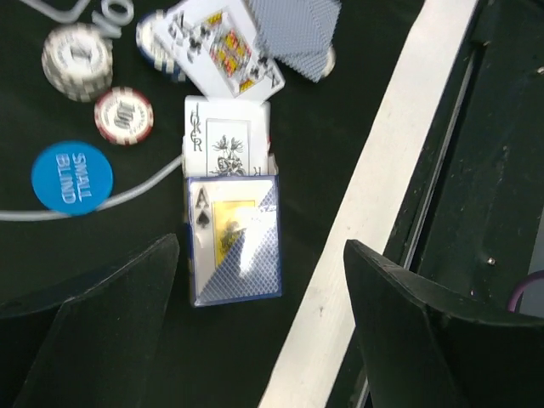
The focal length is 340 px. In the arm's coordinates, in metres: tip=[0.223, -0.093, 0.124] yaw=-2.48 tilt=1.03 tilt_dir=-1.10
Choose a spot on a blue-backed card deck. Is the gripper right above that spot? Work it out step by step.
Blue-backed card deck: pixel (233, 210)
Where the gripper would land: (225, 246)
Gap right in the picture ≈ 0.005 m
Gap up in the picture ≈ 0.026 m
Picture right, in the arm's axes = (cos(yaw), sin(yaw)) = (cos(-2.48), sin(-2.48)) = (-0.789, -0.614)
Picture up, in the arm's axes = (-sin(yaw), cos(yaw)) = (0.614, -0.789)
Move = gap right * picture right + gap up * picture up = 0.005 * (-0.789, -0.614) + 0.026 * (0.614, -0.789) = (0.012, -0.024) m
Goal = tip + move = (0.223, -0.093) + (0.012, -0.024) = (0.235, -0.117) m
Length of the move = sqrt(0.012^2 + (-0.024)^2) = 0.027 m
Lined up (within 0.02 m)? 0.027 >= 0.02, so no
